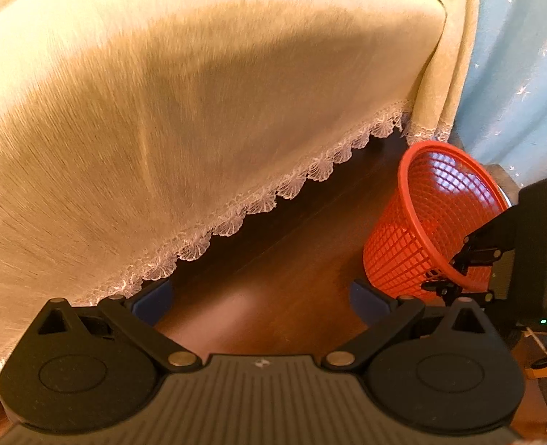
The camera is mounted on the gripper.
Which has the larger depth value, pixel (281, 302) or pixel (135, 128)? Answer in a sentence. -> That would be pixel (281, 302).
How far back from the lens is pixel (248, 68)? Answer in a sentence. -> That's 0.143m.
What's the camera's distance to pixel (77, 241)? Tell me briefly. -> 0.161m from the camera.
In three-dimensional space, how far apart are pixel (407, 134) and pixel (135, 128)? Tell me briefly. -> roughly 0.471m
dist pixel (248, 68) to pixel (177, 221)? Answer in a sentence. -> It comes to 0.170m.
